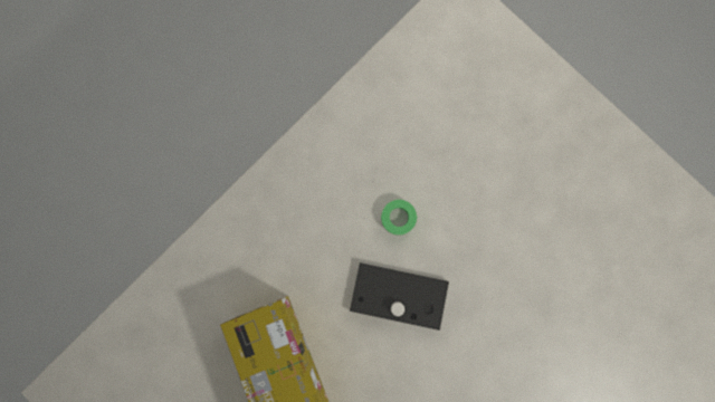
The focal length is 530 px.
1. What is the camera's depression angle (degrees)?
84
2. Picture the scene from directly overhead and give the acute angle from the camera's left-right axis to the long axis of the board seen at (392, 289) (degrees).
12
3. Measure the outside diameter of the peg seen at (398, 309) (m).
0.02
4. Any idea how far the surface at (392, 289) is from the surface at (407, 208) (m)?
0.14
